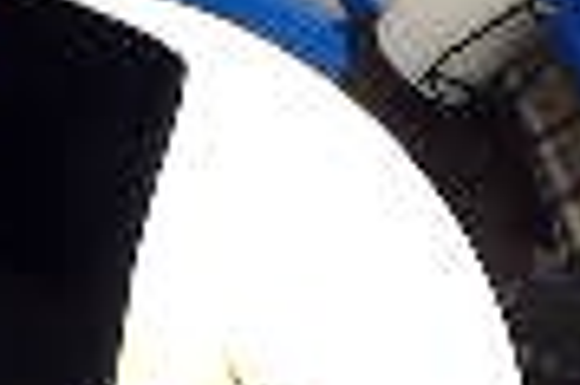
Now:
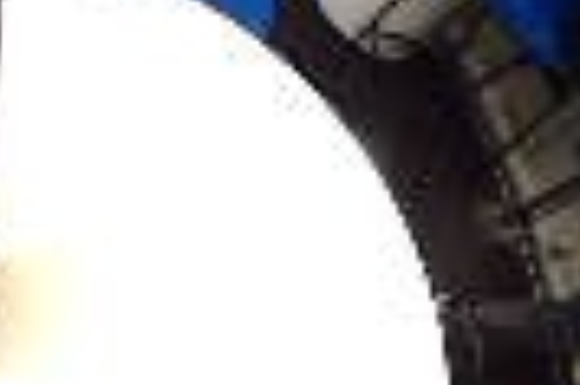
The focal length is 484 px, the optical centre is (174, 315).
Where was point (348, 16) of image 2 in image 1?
[411, 61]
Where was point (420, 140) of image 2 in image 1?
[486, 192]
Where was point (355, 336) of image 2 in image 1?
out of view
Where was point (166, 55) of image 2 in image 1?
[263, 115]
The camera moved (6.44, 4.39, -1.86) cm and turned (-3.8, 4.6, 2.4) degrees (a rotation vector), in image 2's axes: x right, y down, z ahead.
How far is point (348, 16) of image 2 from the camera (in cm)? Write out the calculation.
Same point in image 1: (411, 61)
Lens distortion: too large to triangulate
Depth by eye ~ 180.6 cm
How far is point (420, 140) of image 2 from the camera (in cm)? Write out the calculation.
Same point in image 1: (486, 192)
Lens distortion: too large to triangulate
Depth by eye ~ 200.6 cm
